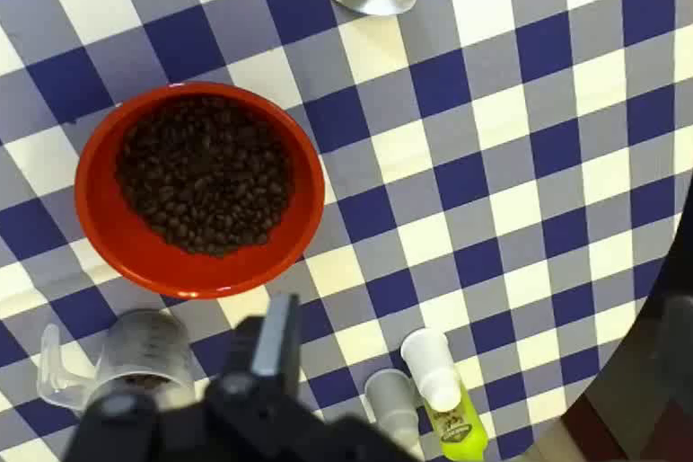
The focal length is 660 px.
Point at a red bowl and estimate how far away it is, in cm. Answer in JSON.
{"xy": [179, 273], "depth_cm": 48.1}
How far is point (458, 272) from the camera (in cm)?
57.7
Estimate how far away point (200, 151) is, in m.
0.46
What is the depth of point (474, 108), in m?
0.49
